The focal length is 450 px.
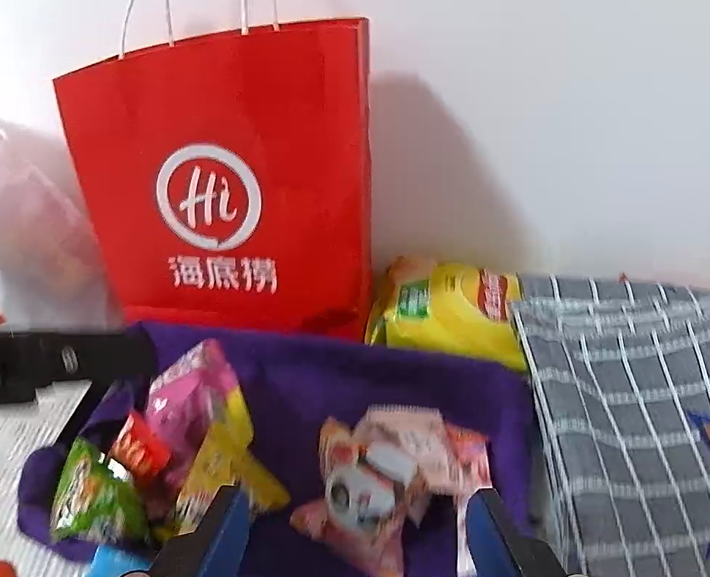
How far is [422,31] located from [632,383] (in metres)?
0.345

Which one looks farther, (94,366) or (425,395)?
(425,395)

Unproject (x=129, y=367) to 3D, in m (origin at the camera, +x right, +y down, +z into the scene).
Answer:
(-0.081, 0.025, 0.145)

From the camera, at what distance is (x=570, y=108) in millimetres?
360

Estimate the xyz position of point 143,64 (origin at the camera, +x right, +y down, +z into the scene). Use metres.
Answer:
(-0.137, -0.157, 0.252)

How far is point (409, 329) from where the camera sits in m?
0.368

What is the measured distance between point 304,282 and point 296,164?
0.309ft

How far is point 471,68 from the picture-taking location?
1.162 feet

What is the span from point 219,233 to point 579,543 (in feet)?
1.050

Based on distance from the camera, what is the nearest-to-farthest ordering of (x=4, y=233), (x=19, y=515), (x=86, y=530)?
(x=86, y=530) < (x=19, y=515) < (x=4, y=233)

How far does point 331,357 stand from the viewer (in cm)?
35.8

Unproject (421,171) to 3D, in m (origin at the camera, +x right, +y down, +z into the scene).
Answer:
(0.062, -0.111, 0.412)

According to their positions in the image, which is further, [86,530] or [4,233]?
[4,233]

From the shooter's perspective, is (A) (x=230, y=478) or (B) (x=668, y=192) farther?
(B) (x=668, y=192)

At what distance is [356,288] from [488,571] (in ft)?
0.880

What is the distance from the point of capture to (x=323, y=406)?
0.340m

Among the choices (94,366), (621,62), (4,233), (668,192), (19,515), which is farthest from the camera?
(668,192)

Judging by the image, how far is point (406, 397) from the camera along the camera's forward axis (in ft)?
1.115

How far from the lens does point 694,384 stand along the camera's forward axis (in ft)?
1.007

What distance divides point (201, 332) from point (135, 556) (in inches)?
8.30

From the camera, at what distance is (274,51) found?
0.242 metres

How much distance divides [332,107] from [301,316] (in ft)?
0.557

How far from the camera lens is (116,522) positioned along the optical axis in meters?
0.201
